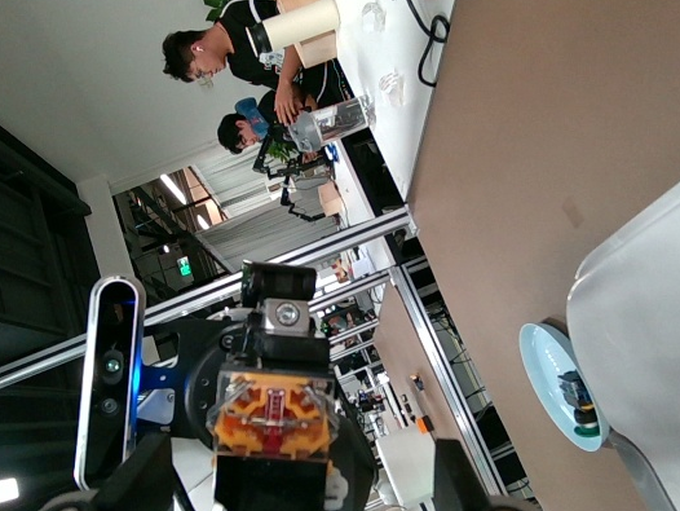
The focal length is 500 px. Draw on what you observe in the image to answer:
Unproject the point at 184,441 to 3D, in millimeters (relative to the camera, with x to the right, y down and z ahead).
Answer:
(-98, 117, 310)

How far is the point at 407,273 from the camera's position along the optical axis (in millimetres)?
1773

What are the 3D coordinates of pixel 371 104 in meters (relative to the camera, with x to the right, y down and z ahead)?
(0.074, -0.351, 1.173)

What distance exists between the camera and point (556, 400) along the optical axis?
2.269ft

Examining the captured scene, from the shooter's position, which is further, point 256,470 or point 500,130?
point 500,130

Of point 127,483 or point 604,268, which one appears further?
point 604,268

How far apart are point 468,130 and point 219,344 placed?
20.25 inches

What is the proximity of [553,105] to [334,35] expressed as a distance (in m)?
0.895

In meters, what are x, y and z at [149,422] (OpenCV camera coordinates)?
(-0.121, 0.106, 0.313)

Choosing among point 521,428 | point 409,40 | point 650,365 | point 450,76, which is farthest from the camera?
point 521,428

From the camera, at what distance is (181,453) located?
0.993 ft

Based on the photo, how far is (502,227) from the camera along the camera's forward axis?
0.715 m

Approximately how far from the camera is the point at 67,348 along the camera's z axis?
1.133m

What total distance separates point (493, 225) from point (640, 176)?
0.341 metres

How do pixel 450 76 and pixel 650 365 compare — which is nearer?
pixel 650 365

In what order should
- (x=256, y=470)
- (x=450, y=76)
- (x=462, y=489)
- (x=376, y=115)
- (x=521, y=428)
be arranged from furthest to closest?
(x=376, y=115) > (x=521, y=428) > (x=450, y=76) > (x=256, y=470) > (x=462, y=489)

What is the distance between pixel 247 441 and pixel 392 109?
95.7 centimetres

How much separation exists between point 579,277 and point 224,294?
1006 millimetres

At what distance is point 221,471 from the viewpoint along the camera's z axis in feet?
0.486

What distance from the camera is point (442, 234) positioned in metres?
1.022

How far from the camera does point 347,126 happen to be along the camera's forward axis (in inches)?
47.12

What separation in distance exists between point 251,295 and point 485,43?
479 mm

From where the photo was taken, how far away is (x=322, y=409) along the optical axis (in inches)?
6.12
